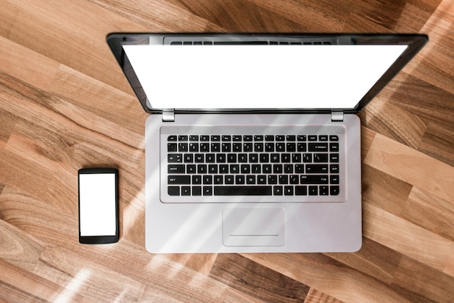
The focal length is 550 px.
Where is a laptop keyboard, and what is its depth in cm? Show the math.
Position in the image: (252, 164)
Edge pixels: (167, 164), (338, 164)
Size in pixels = 338 - 167 = 171 px
True size ~ 26.7 cm
Distance = focal length * true size / size in pixels = 550 * 26.7 / 171 = 85.9 cm
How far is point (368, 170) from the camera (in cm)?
88.9
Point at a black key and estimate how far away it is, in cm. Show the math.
Position in the image: (243, 191)
Edge pixels: (214, 191), (272, 191)
Size in pixels = 272 - 214 = 58 px
True size ~ 9.1 cm
Distance = focal length * true size / size in pixels = 550 * 9.1 / 58 = 86.3 cm
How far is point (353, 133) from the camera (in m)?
0.868
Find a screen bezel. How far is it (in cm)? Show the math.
Position in the image: (341, 39)
Edge pixels: (122, 67), (426, 41)
Size in pixels = sqrt((426 - 122)**2 + (67 - 41)**2) = 305 px
True size ~ 36.3 cm
Distance = focal length * true size / size in pixels = 550 * 36.3 / 305 = 65.5 cm
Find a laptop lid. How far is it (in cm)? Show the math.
Position in the image: (259, 70)
Edge pixels: (125, 72), (410, 59)
Size in pixels = sqrt((410 - 125)**2 + (72 - 59)**2) = 285 px
True size ~ 37.6 cm
Distance = focal length * true size / size in pixels = 550 * 37.6 / 285 = 72.6 cm
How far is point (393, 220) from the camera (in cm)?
88.7
